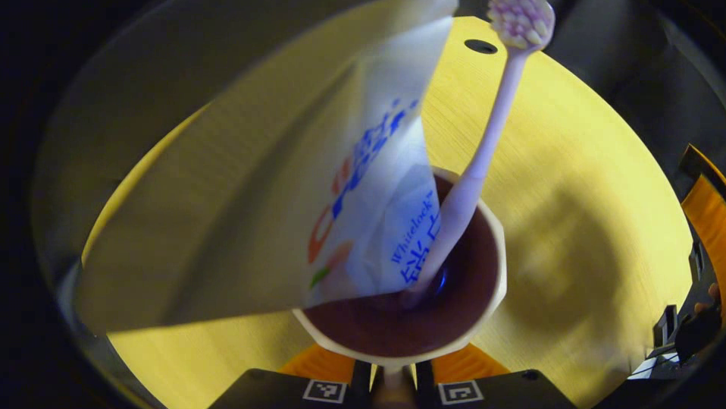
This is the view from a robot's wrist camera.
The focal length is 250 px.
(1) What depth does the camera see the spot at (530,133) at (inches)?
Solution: about 7.7 in
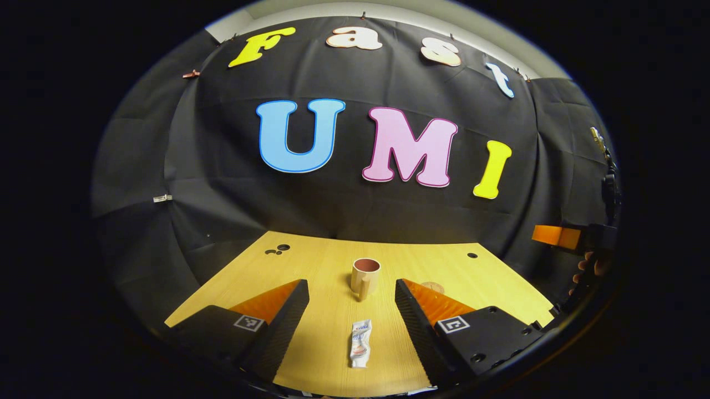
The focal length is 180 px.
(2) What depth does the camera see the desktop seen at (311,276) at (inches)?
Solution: about 20.4 in
